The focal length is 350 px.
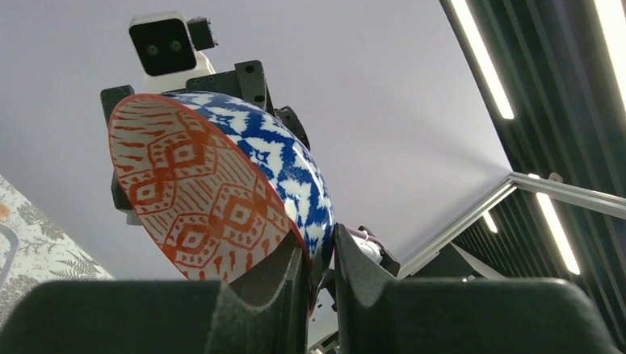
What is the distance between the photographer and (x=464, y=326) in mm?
31

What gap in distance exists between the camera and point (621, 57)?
4.355 ft

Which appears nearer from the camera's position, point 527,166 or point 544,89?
point 544,89

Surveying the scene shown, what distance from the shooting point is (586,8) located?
5.175 ft

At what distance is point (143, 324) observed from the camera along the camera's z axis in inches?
1.27

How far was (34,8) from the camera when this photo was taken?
25.25 inches

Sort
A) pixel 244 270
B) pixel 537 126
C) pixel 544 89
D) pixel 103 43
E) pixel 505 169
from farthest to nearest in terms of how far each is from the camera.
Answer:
pixel 537 126
pixel 544 89
pixel 505 169
pixel 103 43
pixel 244 270

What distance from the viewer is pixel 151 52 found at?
27.4cm

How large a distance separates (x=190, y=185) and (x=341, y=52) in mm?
670

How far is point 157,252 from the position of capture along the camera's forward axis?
0.794 m

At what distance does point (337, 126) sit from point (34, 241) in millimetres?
612

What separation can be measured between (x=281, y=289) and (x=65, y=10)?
801 mm

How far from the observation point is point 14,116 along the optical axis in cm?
67.1

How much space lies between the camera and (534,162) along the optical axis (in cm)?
241.0

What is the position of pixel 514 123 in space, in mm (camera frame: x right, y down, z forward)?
(1411, -372, 2366)

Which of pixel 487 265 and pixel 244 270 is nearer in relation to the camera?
pixel 244 270

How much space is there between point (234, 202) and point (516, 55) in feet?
7.732

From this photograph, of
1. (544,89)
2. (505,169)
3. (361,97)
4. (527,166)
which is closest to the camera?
(361,97)

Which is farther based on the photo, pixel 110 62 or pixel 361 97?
pixel 361 97

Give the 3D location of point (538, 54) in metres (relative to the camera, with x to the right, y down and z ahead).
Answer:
(1.266, -0.690, 1.897)

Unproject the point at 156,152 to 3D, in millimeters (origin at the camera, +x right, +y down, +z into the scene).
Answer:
(-78, -12, 176)

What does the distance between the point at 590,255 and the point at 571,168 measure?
3.251ft

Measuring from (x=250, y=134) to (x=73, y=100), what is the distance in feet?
2.400
